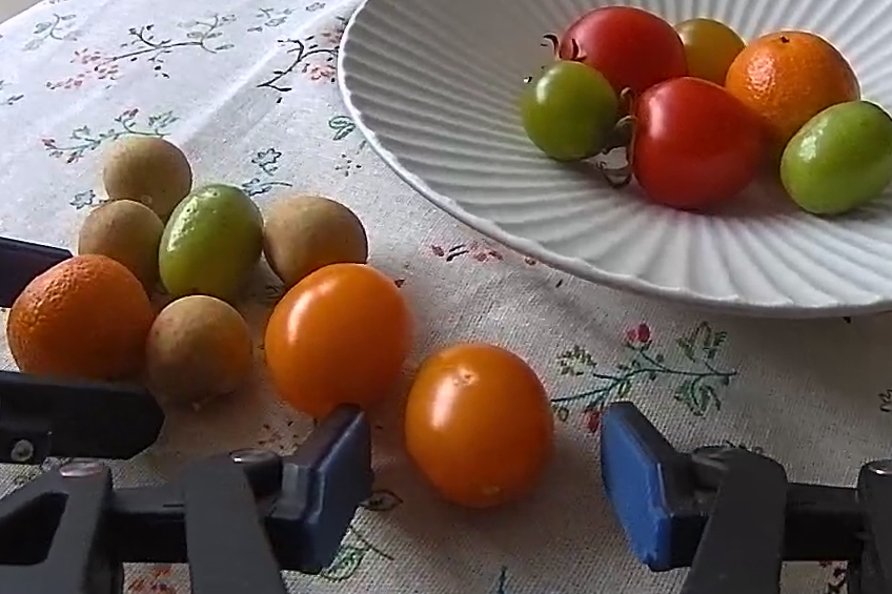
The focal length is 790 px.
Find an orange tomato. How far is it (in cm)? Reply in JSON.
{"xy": [475, 423], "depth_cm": 14.4}
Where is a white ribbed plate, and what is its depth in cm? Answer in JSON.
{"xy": [440, 47], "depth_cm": 23.4}
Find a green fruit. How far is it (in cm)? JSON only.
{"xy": [844, 157], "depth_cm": 17.9}
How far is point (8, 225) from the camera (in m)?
0.22
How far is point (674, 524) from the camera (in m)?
0.09
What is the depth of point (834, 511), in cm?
8.4
